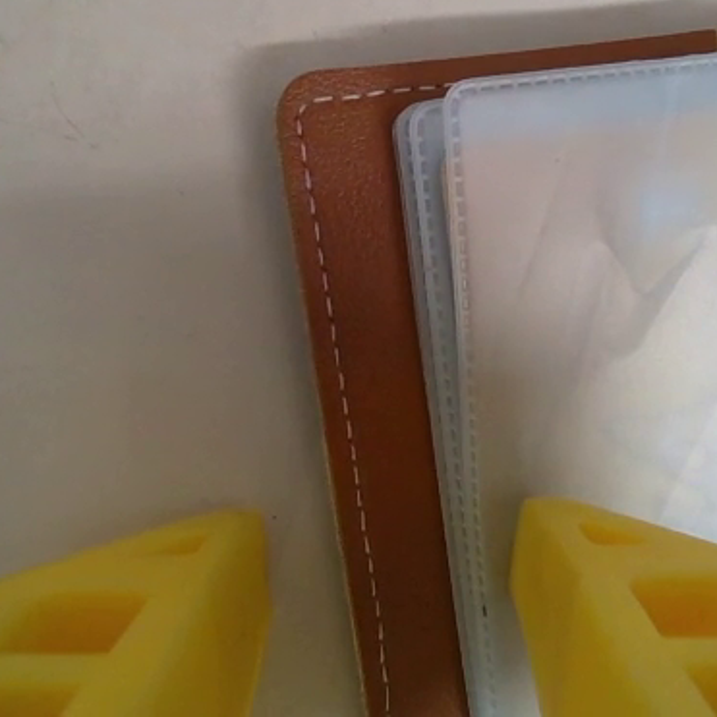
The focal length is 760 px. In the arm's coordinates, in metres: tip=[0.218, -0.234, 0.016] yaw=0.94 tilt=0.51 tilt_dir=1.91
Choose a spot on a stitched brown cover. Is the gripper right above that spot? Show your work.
Stitched brown cover: at (358, 370)
Spot straight below the gripper: (390, 534)
Offset right in the image ≈ -0.003 m
Offset up in the image ≈ 0.021 m
Image right, in the arm's axes = (cos(yaw), sin(yaw)) = (cos(0.94), sin(0.94)) = (0.590, 0.808)
Image up, in the arm's axes = (-sin(yaw), cos(yaw)) = (-0.808, 0.590)
Move = offset right * image right + offset up * image up = -0.003 * (0.590, 0.808) + 0.021 * (-0.808, 0.590) = (-0.019, 0.010) m
New position = tip + move = (0.218, -0.234) + (-0.019, 0.010) = (0.199, -0.224) m
Distance to move = sqrt((-0.019)^2 + 0.010^2) = 0.021 m
Lined up (within 0.02 m)? 0.021 >= 0.02, so no
